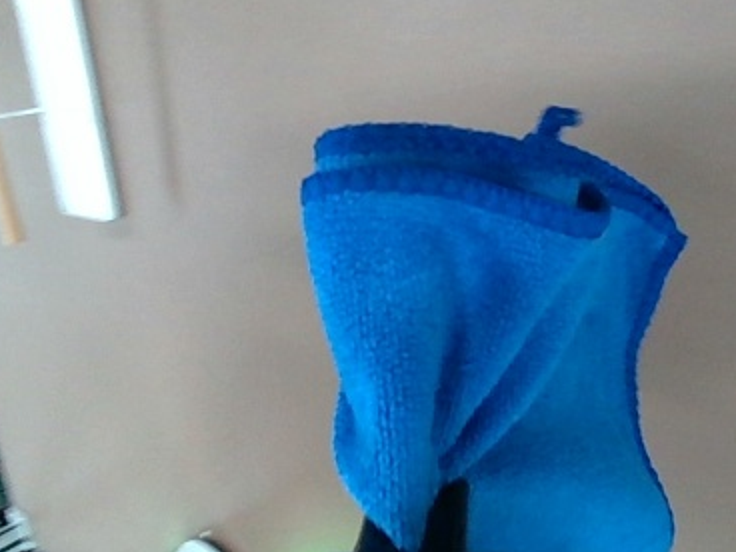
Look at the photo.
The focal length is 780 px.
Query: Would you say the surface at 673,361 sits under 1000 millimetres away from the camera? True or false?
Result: true
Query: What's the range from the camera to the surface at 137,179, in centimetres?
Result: 81.5 centimetres
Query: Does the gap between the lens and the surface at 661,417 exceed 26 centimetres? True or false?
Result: true
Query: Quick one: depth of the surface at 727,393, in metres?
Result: 0.417 metres
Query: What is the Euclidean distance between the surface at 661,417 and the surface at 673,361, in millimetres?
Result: 39 millimetres
